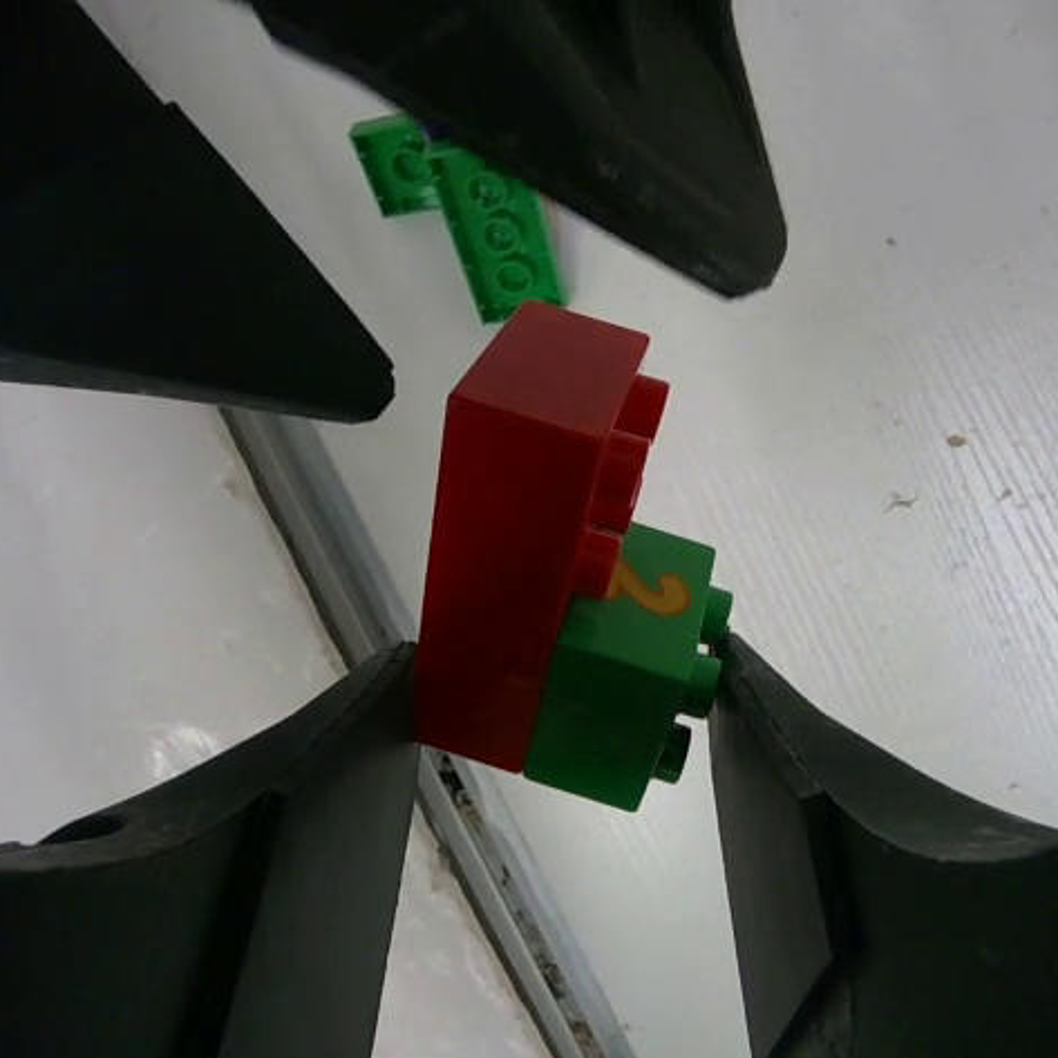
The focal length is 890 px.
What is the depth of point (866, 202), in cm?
29.6
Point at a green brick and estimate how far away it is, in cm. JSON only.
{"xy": [392, 144], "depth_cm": 29.8}
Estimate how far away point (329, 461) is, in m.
0.341
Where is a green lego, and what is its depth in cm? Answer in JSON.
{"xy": [629, 669], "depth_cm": 12.2}
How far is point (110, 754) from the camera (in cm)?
37.2
